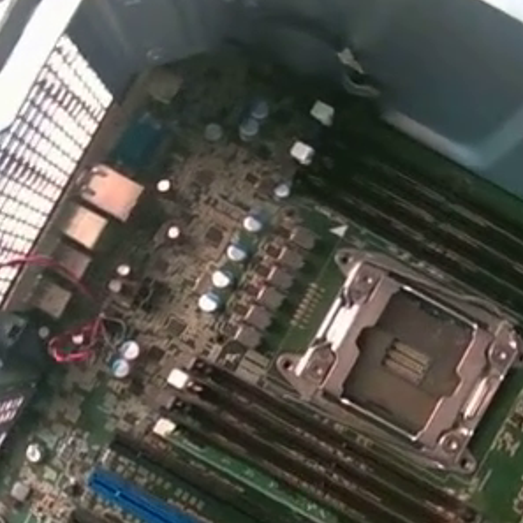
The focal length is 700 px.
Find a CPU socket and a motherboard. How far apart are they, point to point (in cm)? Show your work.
CPU socket: at (409, 354), depth ≈ 32.1 cm
Motherboard: at (361, 370), depth ≈ 32.1 cm
Offset in the image plane ≈ 2.3 cm
Depth offset = 32.1 − 32.1 = 0.0 cm
Straight-line distance = √(offset in the image plane² + depth offset²) = √(2.3² + 0.0²) = 2.3 cm
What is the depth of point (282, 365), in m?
0.324
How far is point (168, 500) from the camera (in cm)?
32.4
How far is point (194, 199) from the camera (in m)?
0.325
